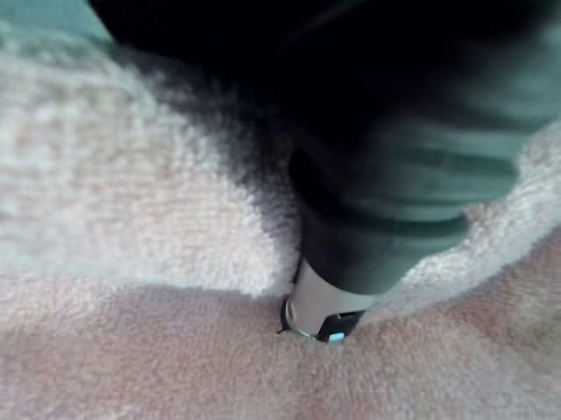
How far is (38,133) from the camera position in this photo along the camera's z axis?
0.080 metres

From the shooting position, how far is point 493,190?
7.4cm

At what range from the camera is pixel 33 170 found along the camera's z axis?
8.4 cm

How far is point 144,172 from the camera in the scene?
9.4cm

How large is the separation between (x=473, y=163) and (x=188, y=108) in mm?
87

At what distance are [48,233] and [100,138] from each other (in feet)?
0.134

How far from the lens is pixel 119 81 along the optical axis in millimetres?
82

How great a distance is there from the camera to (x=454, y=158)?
6.8 centimetres

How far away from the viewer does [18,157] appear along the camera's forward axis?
3.16 inches

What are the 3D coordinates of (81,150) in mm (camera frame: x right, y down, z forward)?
(-67, -22, 86)

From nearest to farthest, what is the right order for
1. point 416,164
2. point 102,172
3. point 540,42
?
point 540,42, point 416,164, point 102,172

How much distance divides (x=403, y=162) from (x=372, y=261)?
0.032m

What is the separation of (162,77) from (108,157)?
0.032 m

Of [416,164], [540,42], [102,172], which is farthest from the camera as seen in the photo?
[102,172]

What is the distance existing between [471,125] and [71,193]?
0.394 ft

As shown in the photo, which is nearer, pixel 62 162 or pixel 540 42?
pixel 540 42

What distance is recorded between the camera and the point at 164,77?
0.085 meters

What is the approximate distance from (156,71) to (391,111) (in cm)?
7.3

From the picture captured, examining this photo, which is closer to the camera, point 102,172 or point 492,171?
point 492,171

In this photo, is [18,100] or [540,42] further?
[18,100]

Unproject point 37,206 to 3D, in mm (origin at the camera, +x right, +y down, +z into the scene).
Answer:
(-85, -4, 89)

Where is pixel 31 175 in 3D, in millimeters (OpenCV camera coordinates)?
(-81, -14, 84)

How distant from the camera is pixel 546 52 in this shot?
4.8 centimetres
